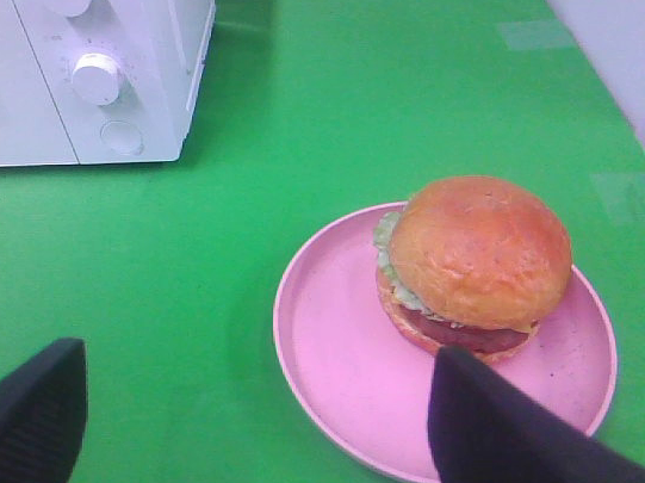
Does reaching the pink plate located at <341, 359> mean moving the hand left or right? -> Right
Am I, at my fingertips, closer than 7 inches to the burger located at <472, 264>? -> No
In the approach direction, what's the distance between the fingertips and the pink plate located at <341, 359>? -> Roughly 9.0 inches
